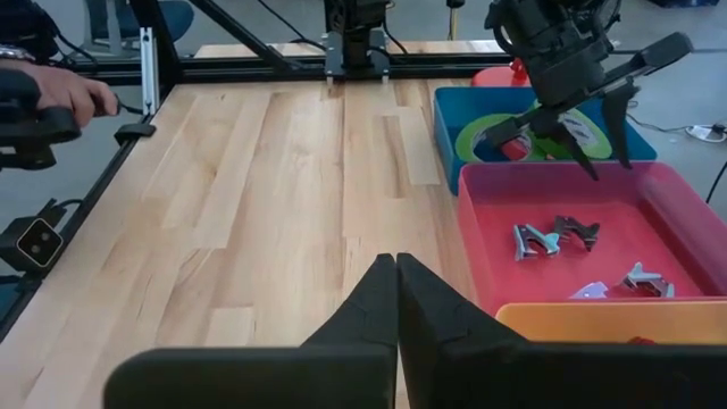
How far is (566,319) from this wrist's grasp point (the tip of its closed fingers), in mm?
281

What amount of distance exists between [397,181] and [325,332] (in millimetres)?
462

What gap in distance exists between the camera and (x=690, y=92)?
2.376m

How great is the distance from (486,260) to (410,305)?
28.9 centimetres

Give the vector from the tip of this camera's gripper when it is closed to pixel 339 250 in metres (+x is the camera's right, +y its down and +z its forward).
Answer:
(-0.036, 0.032, 0.325)

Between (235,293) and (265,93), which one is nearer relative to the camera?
(235,293)

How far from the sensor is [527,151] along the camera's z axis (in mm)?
511

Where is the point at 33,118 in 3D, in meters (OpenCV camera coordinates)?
(-0.338, -0.092, 0.377)

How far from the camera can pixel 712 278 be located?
38.0 cm

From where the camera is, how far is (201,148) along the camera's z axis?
1.887 ft

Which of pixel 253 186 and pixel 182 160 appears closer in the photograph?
pixel 253 186

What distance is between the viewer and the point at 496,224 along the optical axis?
0.459 meters

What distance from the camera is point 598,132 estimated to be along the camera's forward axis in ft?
1.661

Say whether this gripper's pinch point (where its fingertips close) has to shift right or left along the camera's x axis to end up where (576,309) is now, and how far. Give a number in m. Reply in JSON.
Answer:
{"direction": "right", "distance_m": 0.173}

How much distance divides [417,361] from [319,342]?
0.029 m

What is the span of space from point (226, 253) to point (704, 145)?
2569 millimetres

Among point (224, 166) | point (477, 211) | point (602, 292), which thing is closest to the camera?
point (602, 292)

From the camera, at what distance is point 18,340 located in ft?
1.179

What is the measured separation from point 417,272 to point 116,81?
2.748ft

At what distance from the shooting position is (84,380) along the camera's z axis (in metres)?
0.332

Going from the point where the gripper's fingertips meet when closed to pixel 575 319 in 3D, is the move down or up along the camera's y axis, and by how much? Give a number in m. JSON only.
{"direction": "down", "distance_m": 0.080}

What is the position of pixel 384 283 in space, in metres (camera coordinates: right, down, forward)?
(0.005, 0.017, 0.083)

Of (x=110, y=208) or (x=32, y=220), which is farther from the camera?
(x=110, y=208)

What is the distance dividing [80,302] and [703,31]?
14.381 feet

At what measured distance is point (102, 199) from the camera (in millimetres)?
498

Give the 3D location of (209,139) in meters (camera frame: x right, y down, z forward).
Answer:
(-0.244, -0.110, 0.592)

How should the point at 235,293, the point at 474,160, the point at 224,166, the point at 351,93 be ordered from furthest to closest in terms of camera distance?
the point at 351,93 → the point at 224,166 → the point at 474,160 → the point at 235,293
